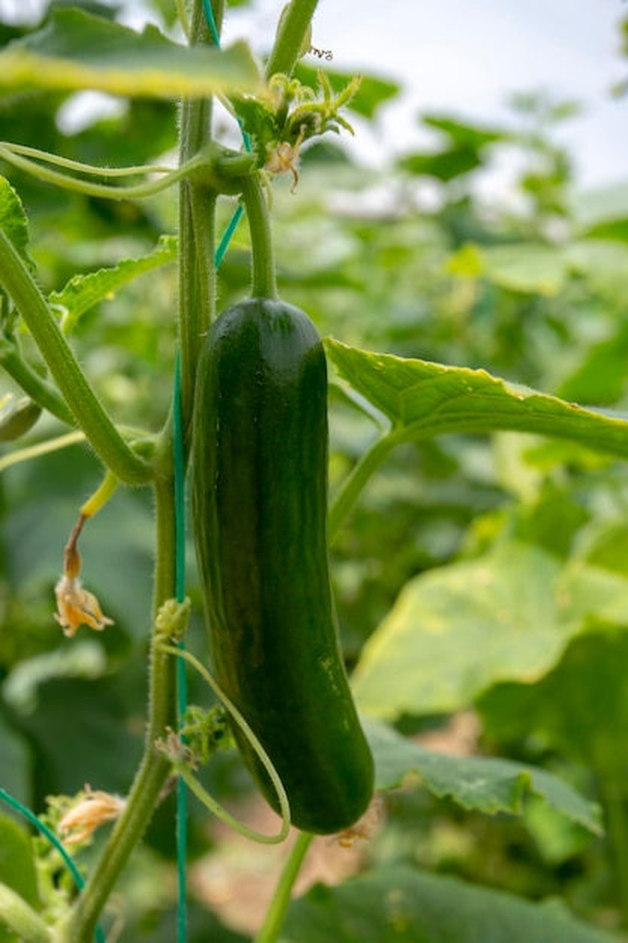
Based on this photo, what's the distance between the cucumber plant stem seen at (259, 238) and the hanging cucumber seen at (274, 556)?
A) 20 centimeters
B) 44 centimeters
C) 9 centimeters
C)
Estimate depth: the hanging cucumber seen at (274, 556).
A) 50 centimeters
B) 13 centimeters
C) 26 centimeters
A)
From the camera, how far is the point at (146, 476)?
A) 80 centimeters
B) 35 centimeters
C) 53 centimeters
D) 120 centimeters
C)
